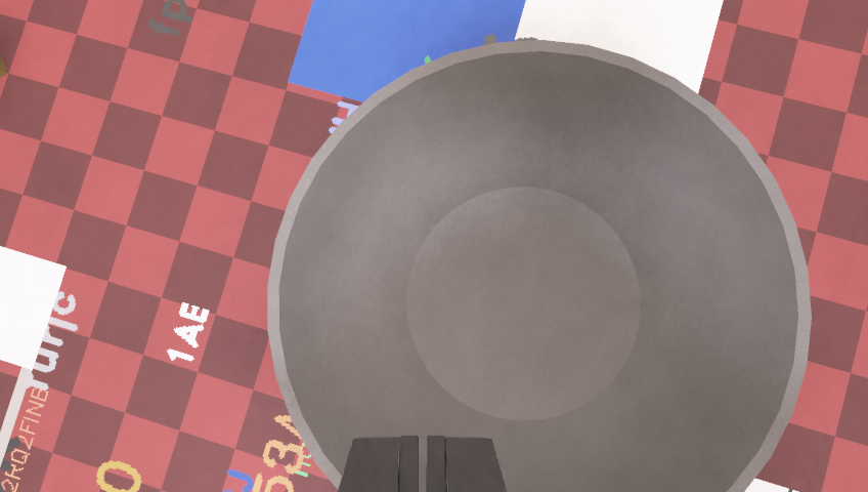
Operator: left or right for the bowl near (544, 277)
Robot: right
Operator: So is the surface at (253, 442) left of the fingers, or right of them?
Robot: left
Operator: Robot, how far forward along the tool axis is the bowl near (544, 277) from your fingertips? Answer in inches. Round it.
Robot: 4
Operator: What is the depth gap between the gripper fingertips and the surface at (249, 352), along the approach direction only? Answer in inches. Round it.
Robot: 4
